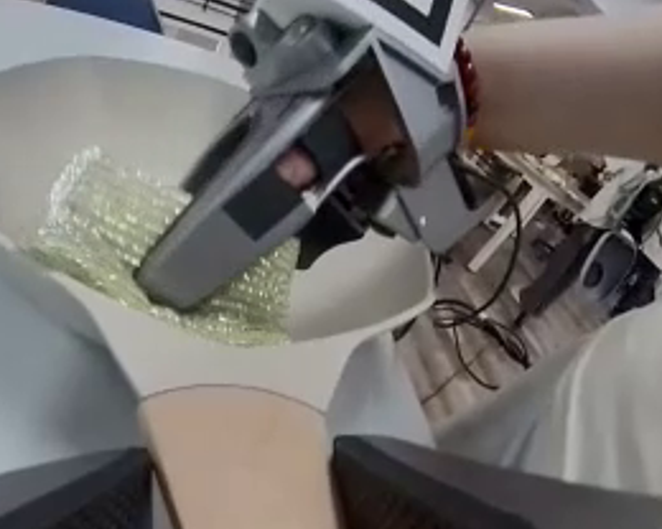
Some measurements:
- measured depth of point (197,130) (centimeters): 31
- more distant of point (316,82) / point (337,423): point (337,423)
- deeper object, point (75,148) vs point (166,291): point (75,148)
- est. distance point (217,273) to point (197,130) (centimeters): 23
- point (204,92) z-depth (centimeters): 30
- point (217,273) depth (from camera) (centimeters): 14
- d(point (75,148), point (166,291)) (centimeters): 19
